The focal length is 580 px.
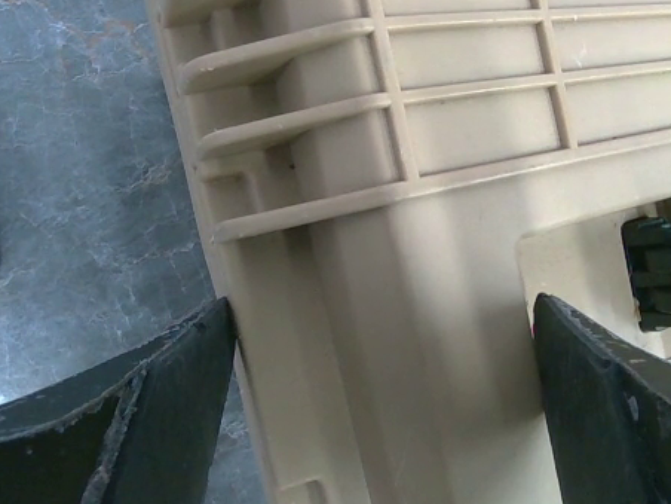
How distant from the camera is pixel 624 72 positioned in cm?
14.3

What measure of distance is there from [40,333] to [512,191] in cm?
25.2

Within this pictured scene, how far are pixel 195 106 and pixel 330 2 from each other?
0.127ft

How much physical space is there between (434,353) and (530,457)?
0.037 meters

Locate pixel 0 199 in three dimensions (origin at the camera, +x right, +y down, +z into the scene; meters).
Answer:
(-0.159, -0.025, 0.291)

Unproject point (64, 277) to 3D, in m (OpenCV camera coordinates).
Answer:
(-0.133, 0.012, 0.300)

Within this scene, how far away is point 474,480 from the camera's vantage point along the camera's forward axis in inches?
4.93

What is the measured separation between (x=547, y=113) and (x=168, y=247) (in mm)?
231

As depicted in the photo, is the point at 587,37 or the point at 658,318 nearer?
the point at 587,37

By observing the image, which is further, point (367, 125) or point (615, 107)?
point (615, 107)

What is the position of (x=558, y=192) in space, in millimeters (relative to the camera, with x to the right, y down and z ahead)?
(54, -14, 135)

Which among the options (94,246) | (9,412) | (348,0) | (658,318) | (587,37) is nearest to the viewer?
(9,412)

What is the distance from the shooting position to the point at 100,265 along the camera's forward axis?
0.305m

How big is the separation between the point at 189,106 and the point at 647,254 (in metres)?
0.134

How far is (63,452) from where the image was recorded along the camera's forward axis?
0.074 m

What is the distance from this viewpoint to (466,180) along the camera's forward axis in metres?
0.123

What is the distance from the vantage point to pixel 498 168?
126mm

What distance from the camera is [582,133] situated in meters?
0.139

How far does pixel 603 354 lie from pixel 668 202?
9.5 cm

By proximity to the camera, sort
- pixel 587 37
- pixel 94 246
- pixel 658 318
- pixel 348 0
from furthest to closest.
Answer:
pixel 94 246
pixel 658 318
pixel 587 37
pixel 348 0

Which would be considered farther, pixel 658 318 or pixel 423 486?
pixel 658 318

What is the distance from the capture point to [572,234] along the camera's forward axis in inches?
6.35

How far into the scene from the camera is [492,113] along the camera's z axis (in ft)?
0.420
